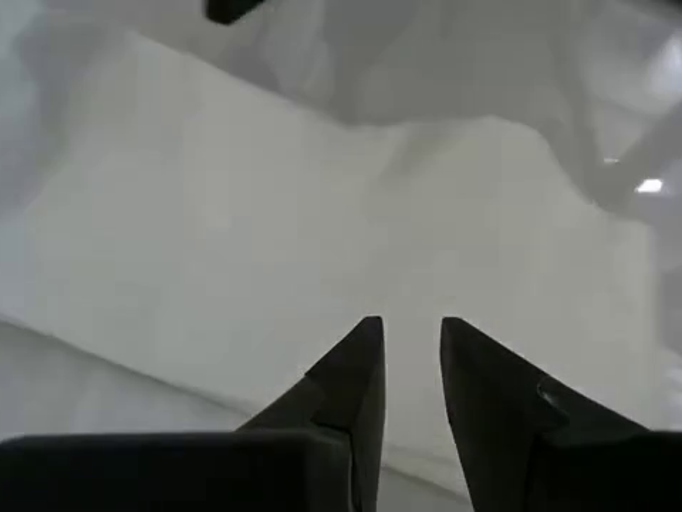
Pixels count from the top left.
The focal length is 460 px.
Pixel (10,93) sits 9 in from the camera.
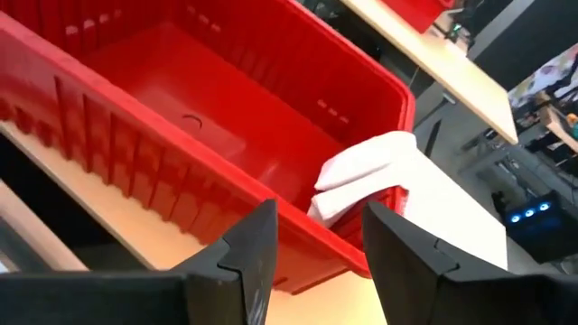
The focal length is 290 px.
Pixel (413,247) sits 3 in from the camera.
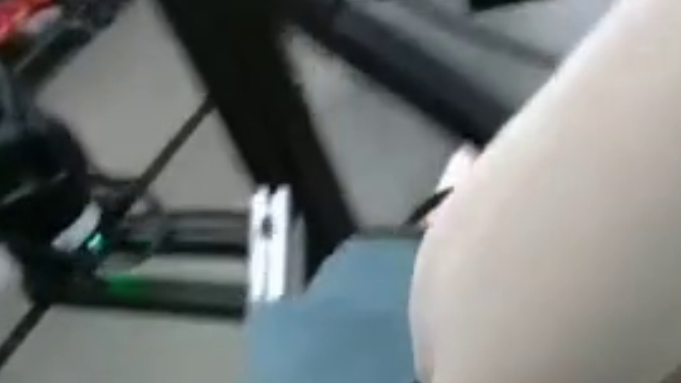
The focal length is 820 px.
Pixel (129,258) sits 23 in from the camera.
